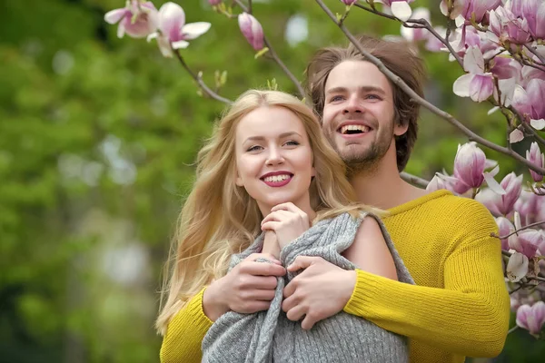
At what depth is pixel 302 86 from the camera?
6316 mm

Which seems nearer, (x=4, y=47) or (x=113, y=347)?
(x=4, y=47)

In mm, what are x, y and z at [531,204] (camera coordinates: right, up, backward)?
(812, -72, -5498)

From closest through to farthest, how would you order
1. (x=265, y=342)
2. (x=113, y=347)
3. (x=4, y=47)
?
(x=265, y=342) → (x=4, y=47) → (x=113, y=347)

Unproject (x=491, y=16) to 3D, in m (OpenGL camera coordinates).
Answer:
(0.53, 0.40, -4.28)

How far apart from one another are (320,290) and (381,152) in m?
1.23

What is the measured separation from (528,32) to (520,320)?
1856 mm

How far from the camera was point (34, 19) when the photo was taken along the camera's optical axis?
13057 mm

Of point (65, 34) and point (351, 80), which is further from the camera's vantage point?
point (65, 34)

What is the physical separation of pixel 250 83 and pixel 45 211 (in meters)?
11.8

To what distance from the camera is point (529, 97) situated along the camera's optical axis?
4.47 metres

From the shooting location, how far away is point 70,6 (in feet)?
44.6

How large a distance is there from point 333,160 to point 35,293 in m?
15.6

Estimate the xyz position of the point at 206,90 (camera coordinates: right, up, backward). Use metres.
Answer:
(-0.23, 0.32, -6.12)

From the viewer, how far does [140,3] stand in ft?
19.2

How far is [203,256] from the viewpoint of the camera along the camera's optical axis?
206 inches

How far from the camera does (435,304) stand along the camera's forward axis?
14.5 ft

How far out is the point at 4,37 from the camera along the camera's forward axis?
13042 mm

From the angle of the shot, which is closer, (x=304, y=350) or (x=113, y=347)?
(x=304, y=350)

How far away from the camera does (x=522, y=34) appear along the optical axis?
420cm

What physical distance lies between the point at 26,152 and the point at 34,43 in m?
1.11

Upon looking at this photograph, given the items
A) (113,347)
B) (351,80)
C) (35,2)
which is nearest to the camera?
(351,80)

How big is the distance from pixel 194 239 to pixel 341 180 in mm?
522
